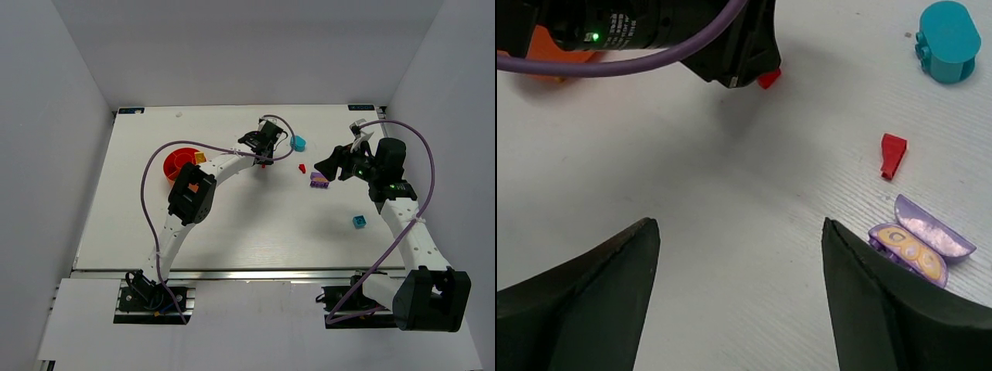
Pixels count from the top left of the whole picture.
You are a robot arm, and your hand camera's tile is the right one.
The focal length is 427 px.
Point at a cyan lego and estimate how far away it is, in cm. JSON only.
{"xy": [950, 43], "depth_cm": 34.2}
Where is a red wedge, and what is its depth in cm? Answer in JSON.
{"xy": [893, 155], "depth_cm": 34.5}
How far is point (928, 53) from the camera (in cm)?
35.1
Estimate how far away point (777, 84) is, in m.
0.415
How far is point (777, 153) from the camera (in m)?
0.390
